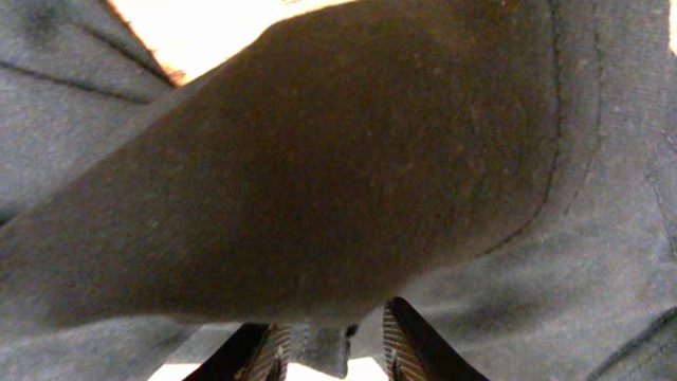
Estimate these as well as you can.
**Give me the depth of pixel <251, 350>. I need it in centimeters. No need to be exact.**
I'd estimate 6 cm.

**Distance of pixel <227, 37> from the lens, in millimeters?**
I'd estimate 90 mm.

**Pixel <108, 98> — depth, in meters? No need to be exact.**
I'd estimate 0.10 m.

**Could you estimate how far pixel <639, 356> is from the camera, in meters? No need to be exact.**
0.14 m from the camera.

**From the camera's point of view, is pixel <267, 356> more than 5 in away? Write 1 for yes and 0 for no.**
0

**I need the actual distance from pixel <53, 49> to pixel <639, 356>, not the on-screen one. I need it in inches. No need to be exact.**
Around 9 in, point to point.

